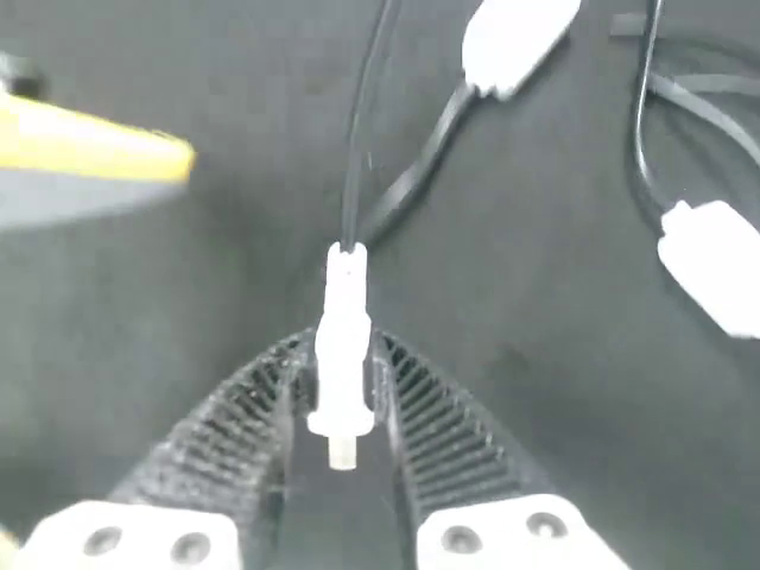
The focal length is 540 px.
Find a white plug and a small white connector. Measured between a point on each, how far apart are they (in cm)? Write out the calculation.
White plug: at (511, 35), depth ≈ 22.8 cm
Small white connector: at (708, 248), depth ≈ 21.4 cm
Offset in the image plane ≈ 11.7 cm
Depth offset = 22.8 - 21.4 = 1.4 cm
Straight-line distance = sqrt(offset in the image plane^2 + depth offset^2) = sqrt(11.7^2 + 1.4^2) = 11.8 cm
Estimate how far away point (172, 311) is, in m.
0.23
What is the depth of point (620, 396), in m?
0.22
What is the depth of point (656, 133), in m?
0.24
